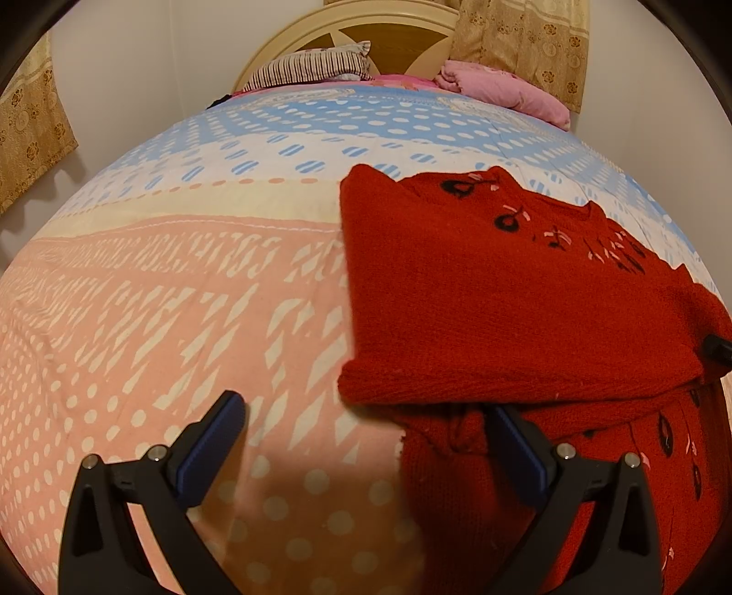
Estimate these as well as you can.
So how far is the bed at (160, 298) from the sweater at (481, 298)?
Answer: They're about 7.0 inches apart.
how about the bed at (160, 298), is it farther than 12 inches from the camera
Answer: No
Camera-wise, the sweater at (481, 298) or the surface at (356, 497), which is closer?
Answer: The surface at (356, 497), I think.
